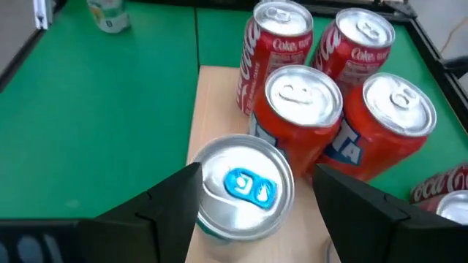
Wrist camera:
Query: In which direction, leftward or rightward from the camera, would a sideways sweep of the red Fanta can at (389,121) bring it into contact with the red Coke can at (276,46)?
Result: leftward
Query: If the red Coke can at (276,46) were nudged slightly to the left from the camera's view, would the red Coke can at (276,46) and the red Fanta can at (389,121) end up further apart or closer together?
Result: further apart
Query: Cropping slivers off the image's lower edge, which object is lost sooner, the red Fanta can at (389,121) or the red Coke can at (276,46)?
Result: the red Fanta can
